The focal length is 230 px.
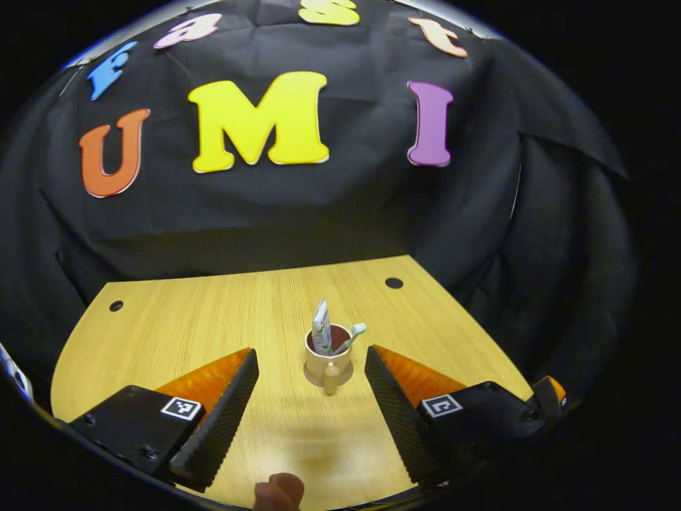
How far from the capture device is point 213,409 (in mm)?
63

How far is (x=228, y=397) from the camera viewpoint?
0.248ft

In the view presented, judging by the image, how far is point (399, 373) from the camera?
10.5 centimetres

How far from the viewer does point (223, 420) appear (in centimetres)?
6.3

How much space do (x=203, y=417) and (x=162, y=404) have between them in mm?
18

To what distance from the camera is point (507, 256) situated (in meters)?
0.446

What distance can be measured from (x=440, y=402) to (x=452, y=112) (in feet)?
1.606

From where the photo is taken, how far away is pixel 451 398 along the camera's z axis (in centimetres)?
6.8

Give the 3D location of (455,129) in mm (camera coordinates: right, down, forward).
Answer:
(235, -278, 338)

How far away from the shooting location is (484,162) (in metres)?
0.359

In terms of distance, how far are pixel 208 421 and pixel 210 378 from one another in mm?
39

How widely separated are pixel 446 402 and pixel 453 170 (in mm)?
451

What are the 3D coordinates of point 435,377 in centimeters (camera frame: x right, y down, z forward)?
(5.3, 7.3, 9.7)

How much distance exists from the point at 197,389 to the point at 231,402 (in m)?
0.019

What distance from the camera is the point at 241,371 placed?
0.331 ft

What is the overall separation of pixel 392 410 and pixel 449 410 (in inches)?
1.48

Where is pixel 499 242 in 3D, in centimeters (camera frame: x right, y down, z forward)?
(38.4, -3.8, 44.6)

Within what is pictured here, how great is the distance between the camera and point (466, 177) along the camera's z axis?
0.390 meters
